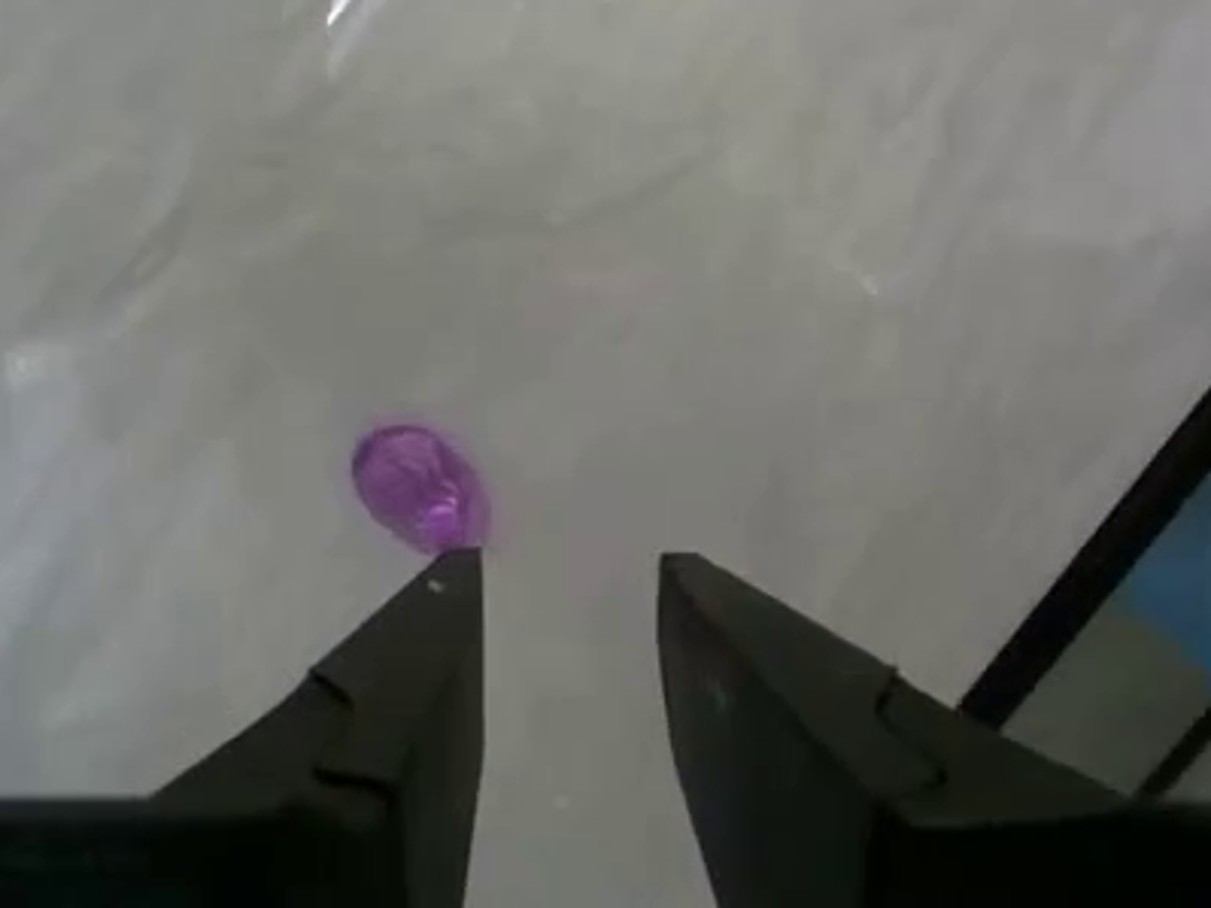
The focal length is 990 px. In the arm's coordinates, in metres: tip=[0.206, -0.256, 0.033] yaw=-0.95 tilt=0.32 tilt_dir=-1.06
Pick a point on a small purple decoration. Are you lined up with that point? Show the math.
Small purple decoration: pixel (420, 487)
Where the gripper would land: (474, 464)
Error right in the picture ~ -0.008 m
Error up in the picture ~ -0.003 m
Picture right, in the arm's axes = (cos(yaw), sin(yaw)) = (cos(-0.95), sin(-0.95)) = (0.582, -0.813)
Picture up, in the arm's axes = (-sin(yaw), cos(yaw)) = (0.813, 0.582)
Move = error right * picture right + error up * picture up = -0.008 * (0.582, -0.813) + (-0.003) * (0.813, 0.582) = (-0.007, 0.005) m
Goal = tip + move = (0.206, -0.256) + (-0.007, 0.005) = (0.199, -0.251) m
Length of the move = sqrt((-0.007)**2 + 0.005**2) = 0.009 m
Lined up (within 0.02 m)? 0.009 < 0.02, so yes
